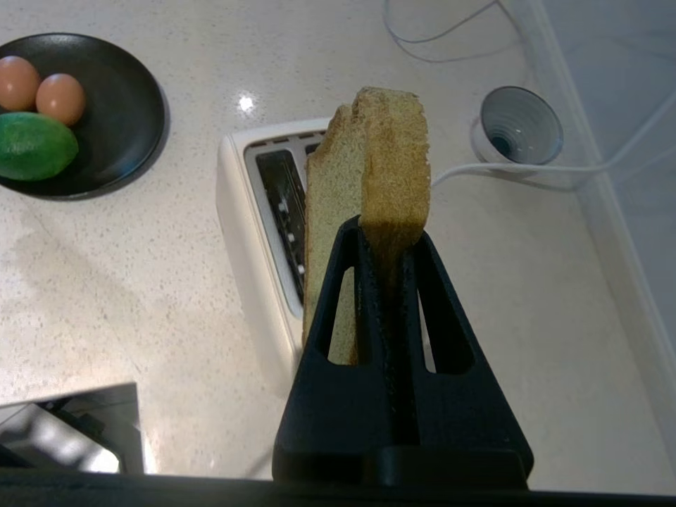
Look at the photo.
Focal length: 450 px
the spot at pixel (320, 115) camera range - 58.6 cm
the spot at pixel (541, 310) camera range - 58.1 cm
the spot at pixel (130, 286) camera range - 47.0 cm
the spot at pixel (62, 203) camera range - 47.8 cm
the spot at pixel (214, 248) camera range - 50.2 cm
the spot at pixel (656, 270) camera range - 56.4 cm
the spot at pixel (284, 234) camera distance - 35.4 cm
